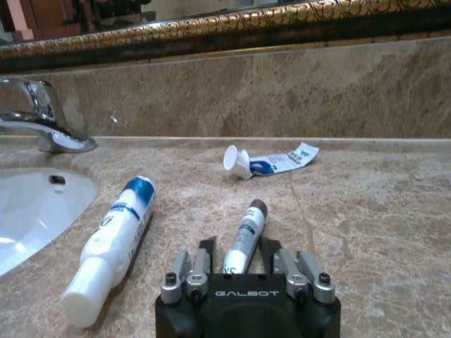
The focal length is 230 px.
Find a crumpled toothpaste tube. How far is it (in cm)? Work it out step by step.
Pixel: (271, 161)
Endpoints: (222, 163), (314, 158)
Size in the image = √((314 − 222)² + (163 − 158)²) = 92 px
True size ≈ 14.5 cm
Distance = focal length × true size ÷ size in the image = 230 × 14.5 ÷ 92 = 36.2 cm
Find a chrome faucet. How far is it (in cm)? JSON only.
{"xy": [42, 123], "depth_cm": 46.0}
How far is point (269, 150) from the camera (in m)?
0.42
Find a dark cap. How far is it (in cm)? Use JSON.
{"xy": [260, 205], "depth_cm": 24.9}
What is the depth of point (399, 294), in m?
0.17
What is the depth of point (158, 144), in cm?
49.2
